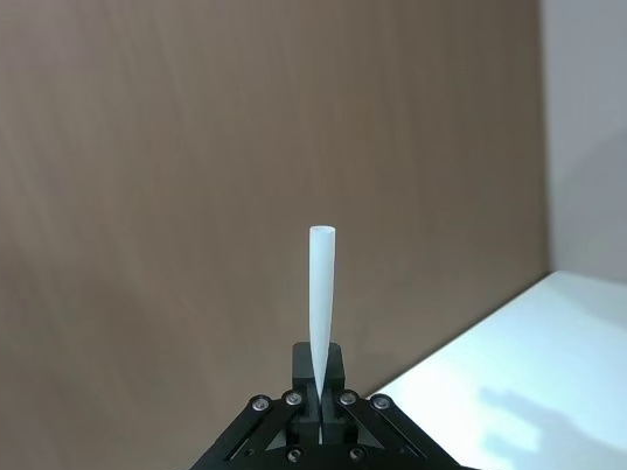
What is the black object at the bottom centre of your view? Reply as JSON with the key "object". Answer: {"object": "robot gripper"}
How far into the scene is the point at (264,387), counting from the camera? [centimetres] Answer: Approx. 53.4 centimeters.
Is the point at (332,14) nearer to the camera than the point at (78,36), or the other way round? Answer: The point at (78,36).
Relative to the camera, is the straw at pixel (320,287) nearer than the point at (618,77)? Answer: Yep.
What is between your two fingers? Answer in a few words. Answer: A slim white tube
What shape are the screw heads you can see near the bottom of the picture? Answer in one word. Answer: Round
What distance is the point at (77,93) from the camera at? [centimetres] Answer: Approx. 36.9 centimeters.
